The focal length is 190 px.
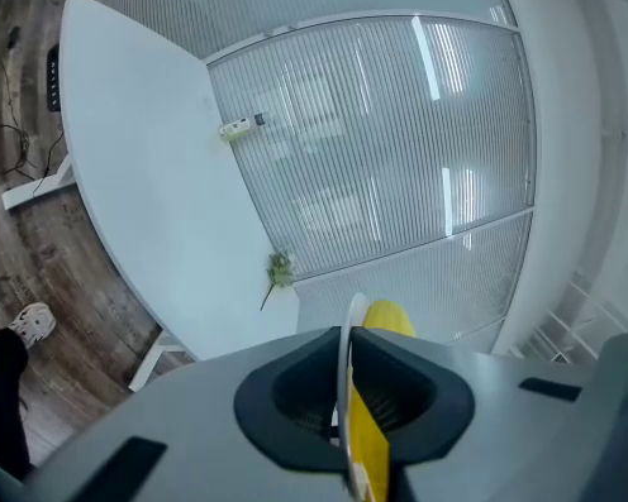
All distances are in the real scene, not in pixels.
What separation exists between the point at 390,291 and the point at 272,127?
3.379 ft

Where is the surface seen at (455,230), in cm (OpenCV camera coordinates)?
(76.1, -10.3, 85.7)

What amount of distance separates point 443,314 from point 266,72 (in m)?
1.732

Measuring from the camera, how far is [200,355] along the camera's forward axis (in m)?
0.360

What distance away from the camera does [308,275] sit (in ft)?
3.353

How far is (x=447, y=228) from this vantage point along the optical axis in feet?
2.800

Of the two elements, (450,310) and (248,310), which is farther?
(450,310)

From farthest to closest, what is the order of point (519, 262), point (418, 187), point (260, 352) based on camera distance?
point (519, 262) > point (418, 187) > point (260, 352)

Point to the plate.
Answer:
[346, 352]

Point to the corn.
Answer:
(372, 453)

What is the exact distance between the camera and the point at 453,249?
35.43 inches

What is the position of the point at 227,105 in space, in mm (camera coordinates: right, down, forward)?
(-377, -580, 642)

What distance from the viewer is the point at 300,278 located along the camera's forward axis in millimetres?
1022

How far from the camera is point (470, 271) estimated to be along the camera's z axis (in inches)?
38.25

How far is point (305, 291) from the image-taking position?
41.62 inches

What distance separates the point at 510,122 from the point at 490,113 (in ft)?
0.537

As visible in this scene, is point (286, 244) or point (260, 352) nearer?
point (260, 352)

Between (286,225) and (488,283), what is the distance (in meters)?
1.424

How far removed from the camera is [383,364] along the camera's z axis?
77 millimetres
